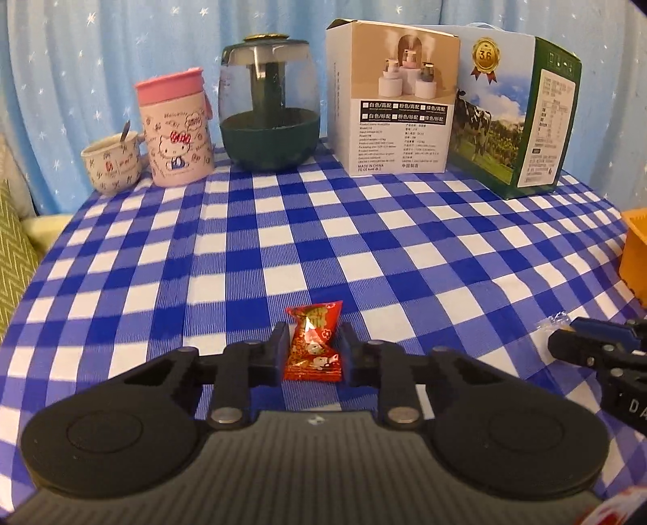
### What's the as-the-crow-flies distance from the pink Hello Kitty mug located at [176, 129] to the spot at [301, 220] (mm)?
188

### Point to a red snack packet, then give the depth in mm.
[313, 343], 143 millimeters

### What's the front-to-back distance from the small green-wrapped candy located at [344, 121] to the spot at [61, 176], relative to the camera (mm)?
Not visible.

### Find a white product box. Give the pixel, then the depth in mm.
[398, 101], 291 millimeters

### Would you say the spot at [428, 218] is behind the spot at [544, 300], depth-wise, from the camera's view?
Yes.

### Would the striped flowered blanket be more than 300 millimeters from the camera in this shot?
No striped flowered blanket visible.

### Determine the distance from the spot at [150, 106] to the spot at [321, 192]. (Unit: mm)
224

